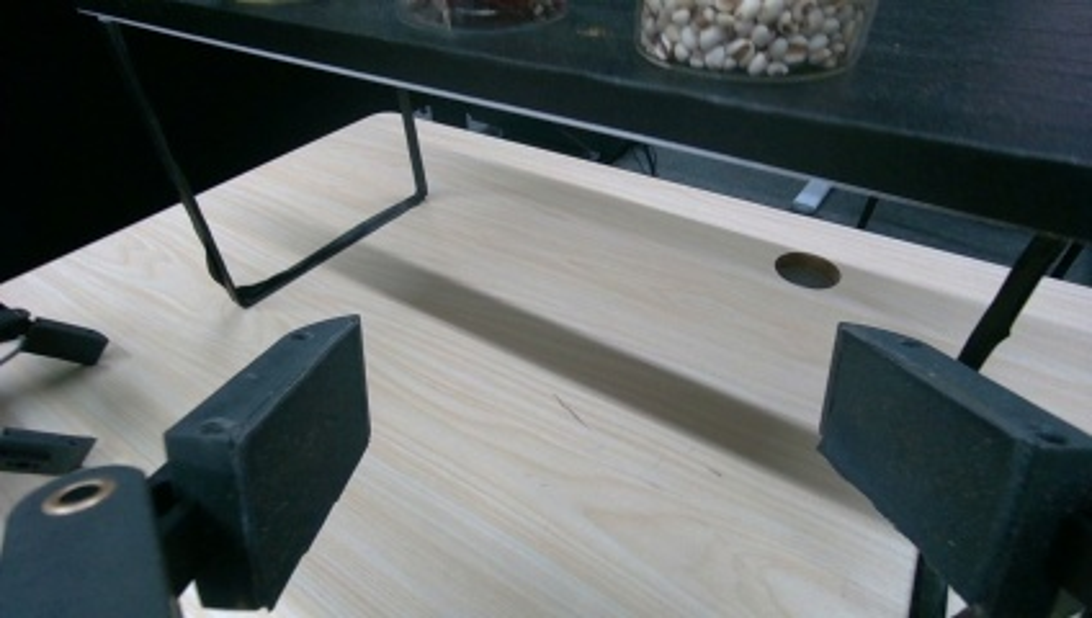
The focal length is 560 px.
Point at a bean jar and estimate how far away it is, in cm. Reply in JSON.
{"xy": [748, 39], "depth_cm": 14.0}
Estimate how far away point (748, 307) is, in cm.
41.1
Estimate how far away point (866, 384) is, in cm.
8.5
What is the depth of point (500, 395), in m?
0.349
